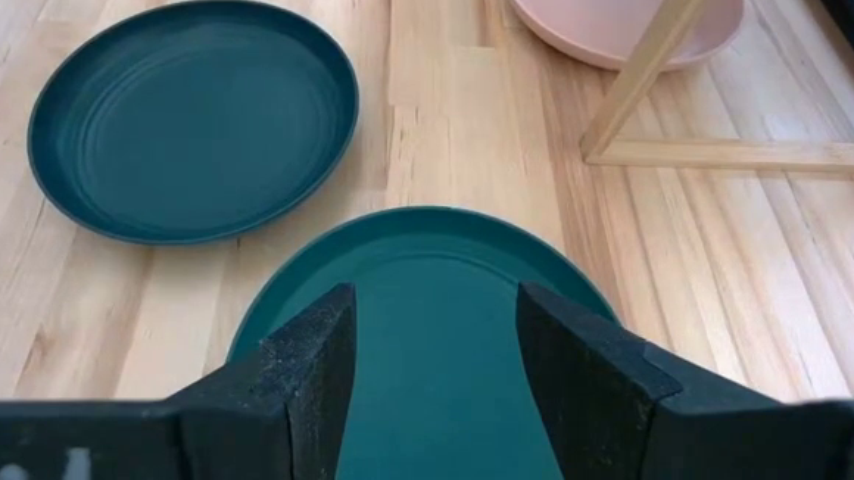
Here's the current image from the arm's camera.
The dark teal plate at (196, 117) stays still: does the gripper need to go right to line up with it? Reply YES or NO. NO
Would the fingertips undershoot the level of the dark teal plate at (196, 117) were the gripper moved 160 mm forward along its axis? Reply YES or NO. YES
